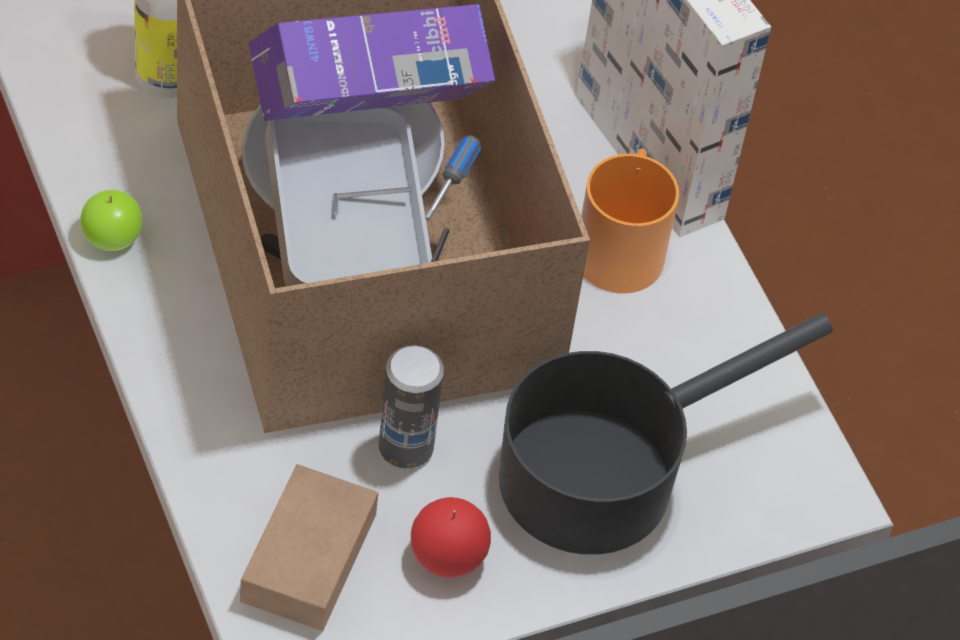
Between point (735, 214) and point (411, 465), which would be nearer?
point (411, 465)

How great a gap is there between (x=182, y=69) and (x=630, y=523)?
651 mm

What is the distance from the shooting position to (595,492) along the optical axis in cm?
273.4

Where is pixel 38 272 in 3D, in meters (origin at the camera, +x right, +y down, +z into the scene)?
(-0.555, -0.060, 3.620)

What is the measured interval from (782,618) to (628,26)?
0.70m

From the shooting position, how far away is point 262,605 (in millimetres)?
2624

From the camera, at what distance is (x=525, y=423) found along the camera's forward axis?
2.77m

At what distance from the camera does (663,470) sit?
2.76 meters

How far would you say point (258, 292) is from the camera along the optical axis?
263.8 centimetres

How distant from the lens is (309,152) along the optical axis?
9.065 ft

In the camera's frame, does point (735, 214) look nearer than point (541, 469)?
No

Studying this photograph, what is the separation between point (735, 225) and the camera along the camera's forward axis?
376.1cm

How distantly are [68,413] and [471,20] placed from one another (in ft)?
3.18

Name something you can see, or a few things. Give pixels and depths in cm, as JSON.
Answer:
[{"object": "box", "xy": [309, 547], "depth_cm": 262.8}]

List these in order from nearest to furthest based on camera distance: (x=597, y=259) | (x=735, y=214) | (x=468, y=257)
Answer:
(x=468, y=257) < (x=597, y=259) < (x=735, y=214)

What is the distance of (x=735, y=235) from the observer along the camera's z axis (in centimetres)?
375.1

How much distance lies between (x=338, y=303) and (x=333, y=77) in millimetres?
222

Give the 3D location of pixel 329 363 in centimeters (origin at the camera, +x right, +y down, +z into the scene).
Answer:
(-14.0, 4.1, 268.4)
